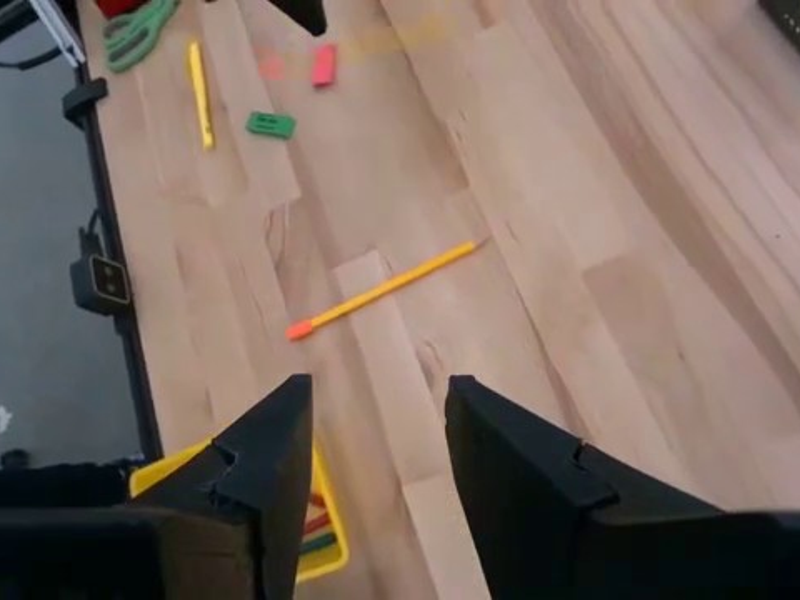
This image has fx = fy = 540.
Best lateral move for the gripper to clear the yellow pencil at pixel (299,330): right.
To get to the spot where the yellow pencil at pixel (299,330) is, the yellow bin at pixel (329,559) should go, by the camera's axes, 2.6 centimetres to the left, 15.8 centimetres up and 8.1 centimetres forward.
